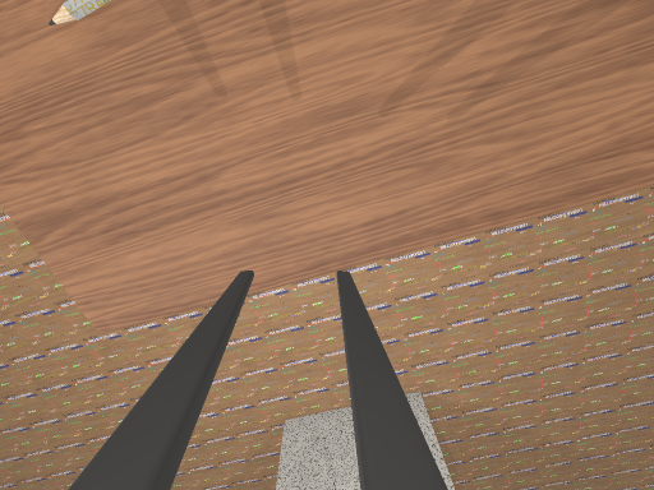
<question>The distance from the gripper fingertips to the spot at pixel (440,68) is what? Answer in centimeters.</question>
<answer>16.4</answer>
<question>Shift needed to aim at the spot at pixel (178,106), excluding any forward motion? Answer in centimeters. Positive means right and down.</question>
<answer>[-8.3, -7.3]</answer>
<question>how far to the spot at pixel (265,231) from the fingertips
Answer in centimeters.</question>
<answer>10.6</answer>
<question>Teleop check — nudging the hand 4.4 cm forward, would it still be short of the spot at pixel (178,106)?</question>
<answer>Yep.</answer>
